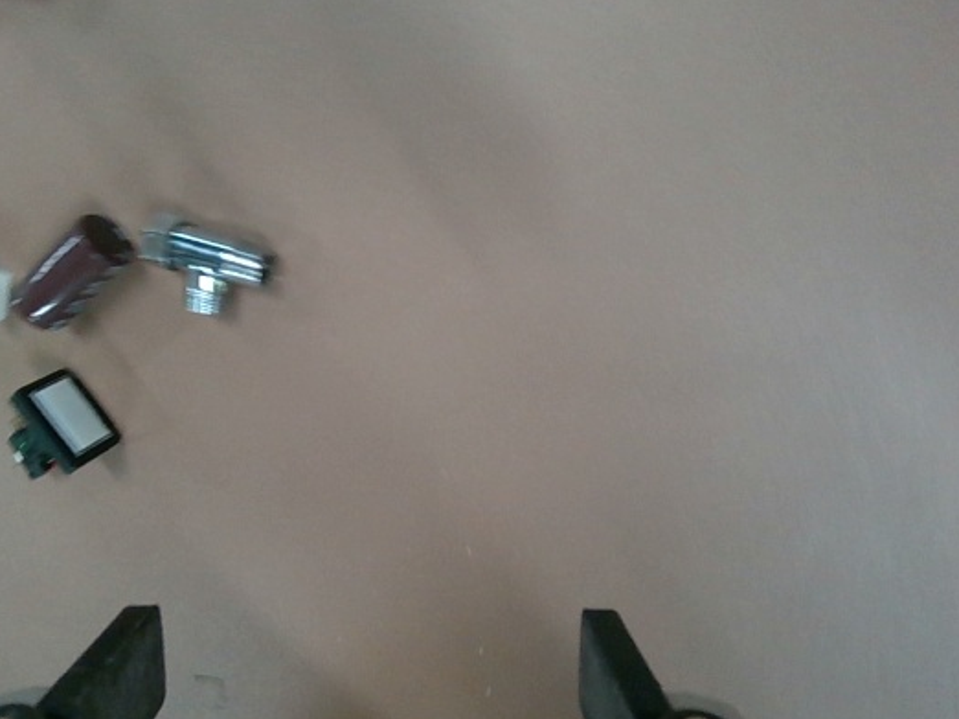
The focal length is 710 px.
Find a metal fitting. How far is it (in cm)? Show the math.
Position in the image: (215, 260)
Opposite edges: (142, 249), (250, 286)
Span in the image = √((250 − 142)² + (286 − 249)²) = 114 px
True span ≈ 5.4 cm
Depth = focal length × true span ÷ span in the image = 710 × 5.4 ÷ 114 = 33.6 cm
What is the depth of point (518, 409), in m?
0.321
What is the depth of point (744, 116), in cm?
26.1
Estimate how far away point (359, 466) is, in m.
0.354
